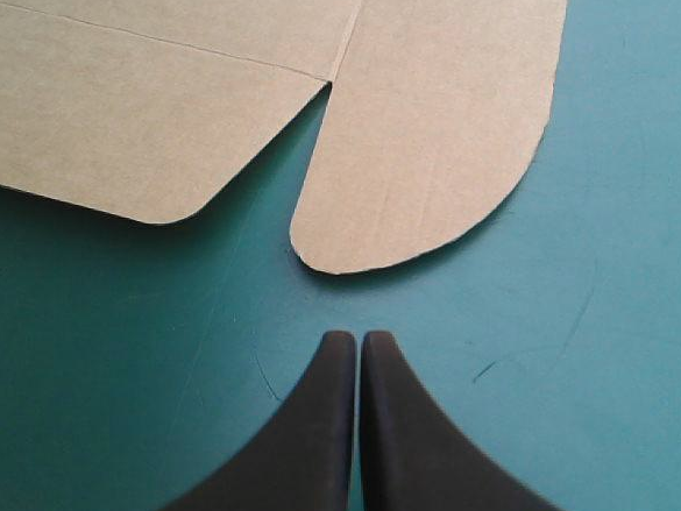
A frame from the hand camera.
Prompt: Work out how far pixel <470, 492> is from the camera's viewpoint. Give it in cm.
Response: Roughly 6.8 cm

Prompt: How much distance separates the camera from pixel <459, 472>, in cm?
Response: Roughly 7.2 cm

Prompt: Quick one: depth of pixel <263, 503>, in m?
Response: Roughly 0.064 m

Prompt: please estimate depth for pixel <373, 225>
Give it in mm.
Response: Roughly 225 mm

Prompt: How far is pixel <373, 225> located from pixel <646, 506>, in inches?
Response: Roughly 5.1 in

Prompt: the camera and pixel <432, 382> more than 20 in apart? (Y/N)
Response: N

